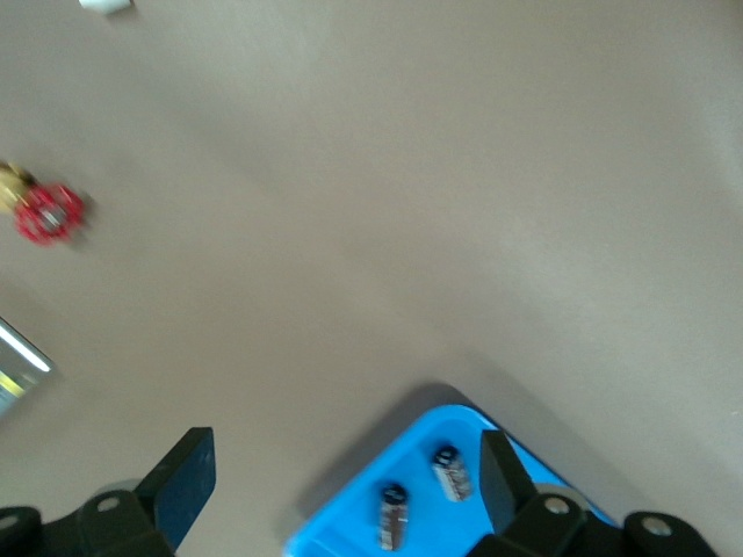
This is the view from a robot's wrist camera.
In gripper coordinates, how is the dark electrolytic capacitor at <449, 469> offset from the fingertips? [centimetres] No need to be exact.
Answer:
8 cm to the right / 14 cm down / 26 cm forward
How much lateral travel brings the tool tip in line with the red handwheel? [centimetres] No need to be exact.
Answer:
25 cm to the left
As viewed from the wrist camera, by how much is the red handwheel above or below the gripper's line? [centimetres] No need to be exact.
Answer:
10 cm up
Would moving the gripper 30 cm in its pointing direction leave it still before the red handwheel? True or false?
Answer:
false
